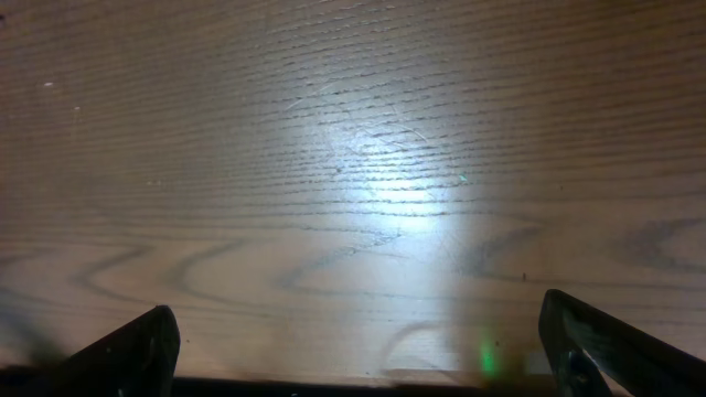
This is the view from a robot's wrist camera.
**Question:** Depth to the spot at (116, 114), please. I need it in centimeters. Digits only.
**Answer:** 20.9

**Question:** Work out how far the spot at (323, 372) is from the spot at (19, 53). I need it in centimeters. Digits only.
**Answer:** 33.2

**Question:** The spot at (393, 179) further away than the spot at (439, 347)? Write 1 for yes and 0 for no.
**Answer:** 0

**Question:** How much distance lies between the spot at (248, 224) and the spot at (116, 114), point to point, in centimeters? Digits only.
**Answer:** 10.3

